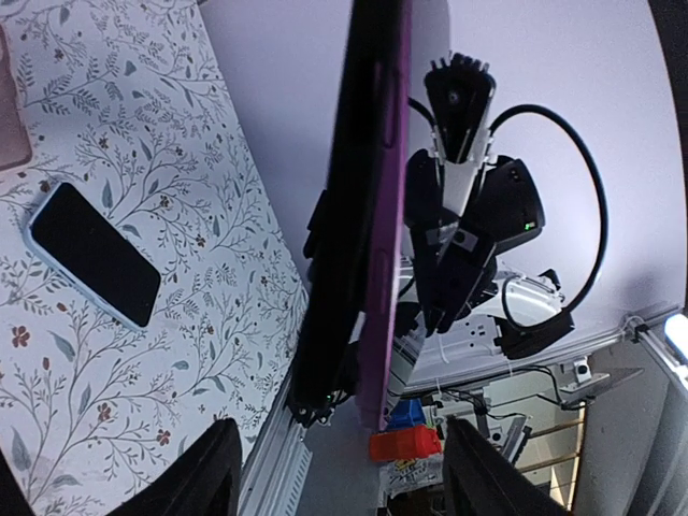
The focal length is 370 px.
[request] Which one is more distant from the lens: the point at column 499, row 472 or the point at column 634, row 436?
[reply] The point at column 634, row 436.
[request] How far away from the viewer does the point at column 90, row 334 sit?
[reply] 25.8 cm.
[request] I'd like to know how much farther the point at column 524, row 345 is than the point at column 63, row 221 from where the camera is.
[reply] 21.7 cm.
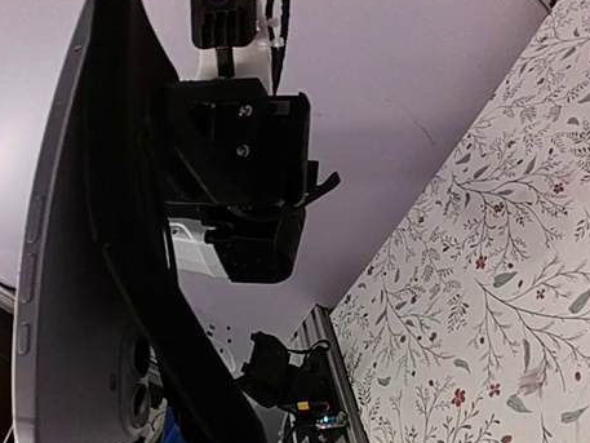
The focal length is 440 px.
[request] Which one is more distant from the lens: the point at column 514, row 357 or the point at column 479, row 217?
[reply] The point at column 479, row 217.
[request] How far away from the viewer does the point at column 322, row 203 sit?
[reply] 75.6 cm.
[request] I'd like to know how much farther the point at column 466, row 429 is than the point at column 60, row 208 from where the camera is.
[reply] 26.6 cm.
